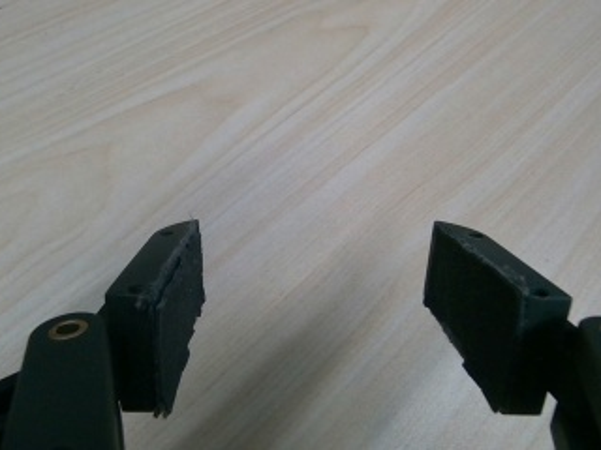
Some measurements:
<question>Judge whether point [151, 360] lies more than 10 centimeters away from the camera. Write 1 for yes and 0 for no.</question>
<answer>0</answer>
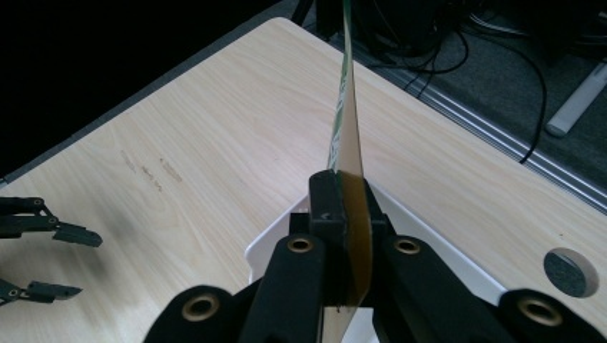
<question>Judge whether point [226, 177] lies more than 20 centimeters away from the camera. Write 1 for yes and 0 for no.</question>
<answer>1</answer>
